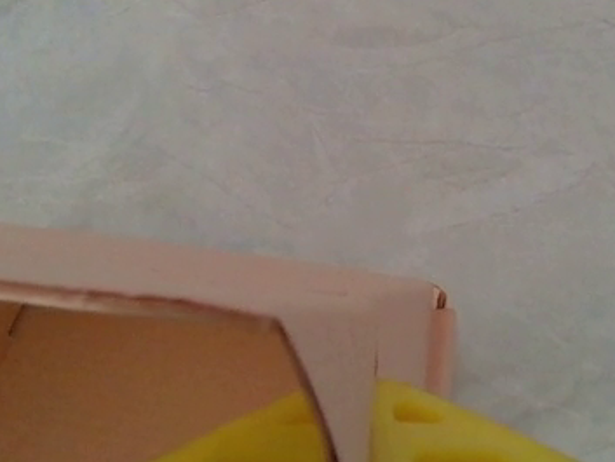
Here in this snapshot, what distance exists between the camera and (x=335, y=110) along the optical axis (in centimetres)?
25.5

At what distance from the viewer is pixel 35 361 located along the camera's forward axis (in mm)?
240

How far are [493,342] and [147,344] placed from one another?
11.3 centimetres

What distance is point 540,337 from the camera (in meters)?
0.205

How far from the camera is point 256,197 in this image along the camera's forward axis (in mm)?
246

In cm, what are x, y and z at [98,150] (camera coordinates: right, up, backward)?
(-8.1, 3.1, -26.9)

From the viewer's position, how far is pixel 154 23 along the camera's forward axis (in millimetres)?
293

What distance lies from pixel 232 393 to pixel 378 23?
0.494 ft

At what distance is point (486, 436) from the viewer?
75 millimetres

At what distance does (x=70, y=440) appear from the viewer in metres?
0.230

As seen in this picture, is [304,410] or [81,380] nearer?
[304,410]

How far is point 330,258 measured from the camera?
0.230 m

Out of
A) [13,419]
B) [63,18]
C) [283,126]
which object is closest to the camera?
[13,419]

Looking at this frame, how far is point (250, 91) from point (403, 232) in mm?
87

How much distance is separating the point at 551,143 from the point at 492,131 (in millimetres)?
21

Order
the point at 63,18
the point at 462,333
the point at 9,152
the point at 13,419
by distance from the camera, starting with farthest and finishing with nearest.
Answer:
the point at 63,18, the point at 9,152, the point at 13,419, the point at 462,333

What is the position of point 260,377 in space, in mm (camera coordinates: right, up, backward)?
(-15, -46, -225)

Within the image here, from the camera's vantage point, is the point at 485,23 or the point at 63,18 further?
the point at 63,18

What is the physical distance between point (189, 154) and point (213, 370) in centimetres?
8.1

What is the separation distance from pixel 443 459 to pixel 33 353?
200mm

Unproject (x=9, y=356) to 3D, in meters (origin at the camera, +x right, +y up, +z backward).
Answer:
(-0.100, -0.042, -0.242)

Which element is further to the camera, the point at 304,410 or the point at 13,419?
the point at 13,419

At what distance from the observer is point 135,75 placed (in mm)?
282
